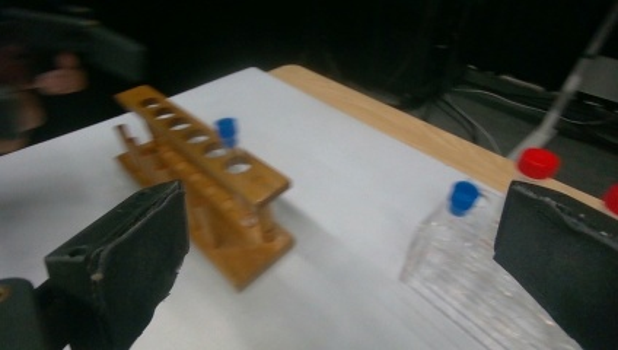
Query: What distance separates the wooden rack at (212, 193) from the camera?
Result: 13.2 inches
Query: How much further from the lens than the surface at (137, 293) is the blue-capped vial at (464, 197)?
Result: 4.9 inches
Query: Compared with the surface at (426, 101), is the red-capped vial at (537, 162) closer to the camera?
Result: Yes
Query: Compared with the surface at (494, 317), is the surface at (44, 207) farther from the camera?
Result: Yes
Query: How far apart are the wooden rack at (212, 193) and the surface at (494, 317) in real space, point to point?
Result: 10.9 inches
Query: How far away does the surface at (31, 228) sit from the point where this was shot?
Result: 12.6 inches
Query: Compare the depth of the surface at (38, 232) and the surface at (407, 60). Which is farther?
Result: The surface at (407, 60)
